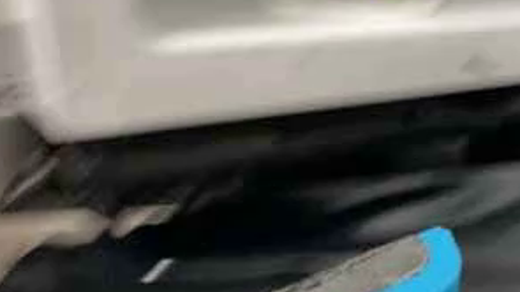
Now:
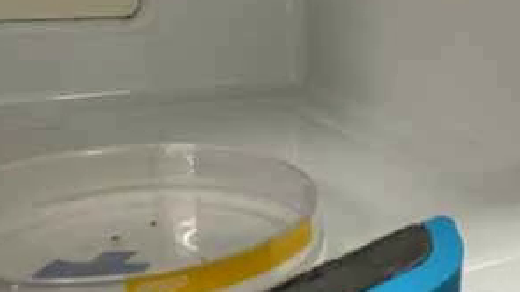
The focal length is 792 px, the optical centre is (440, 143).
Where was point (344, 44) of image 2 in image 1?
out of view
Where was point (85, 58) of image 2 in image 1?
out of view
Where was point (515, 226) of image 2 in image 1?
out of view
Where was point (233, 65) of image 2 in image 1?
out of view
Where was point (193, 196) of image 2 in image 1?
out of view
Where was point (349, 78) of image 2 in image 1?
out of view
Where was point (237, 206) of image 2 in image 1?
out of view
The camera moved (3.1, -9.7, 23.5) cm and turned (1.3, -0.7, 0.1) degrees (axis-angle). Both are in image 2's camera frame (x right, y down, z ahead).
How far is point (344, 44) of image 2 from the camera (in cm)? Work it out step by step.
Match in image 1: out of view, so can't triangulate
Depth ≈ 39.8 cm
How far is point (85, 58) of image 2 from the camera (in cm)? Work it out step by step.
Match in image 1: out of view, so can't triangulate
Depth ≈ 38.8 cm
